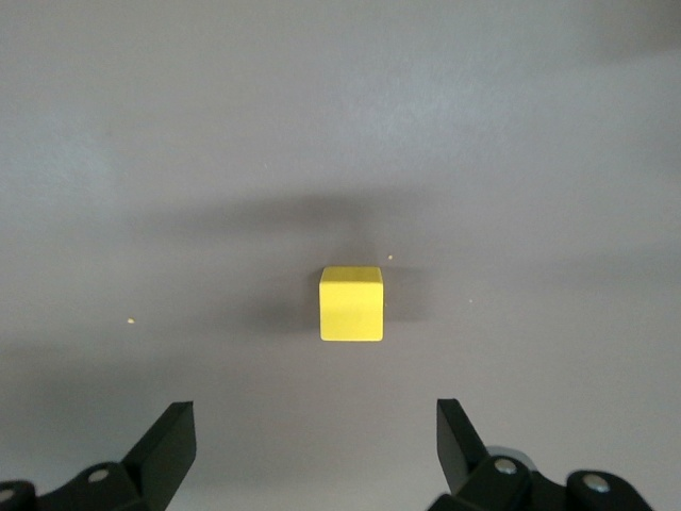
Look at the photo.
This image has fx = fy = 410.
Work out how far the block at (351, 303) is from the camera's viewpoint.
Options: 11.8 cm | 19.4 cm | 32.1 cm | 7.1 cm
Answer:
32.1 cm
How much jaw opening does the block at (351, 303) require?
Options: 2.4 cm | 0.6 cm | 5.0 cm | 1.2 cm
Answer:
5.0 cm
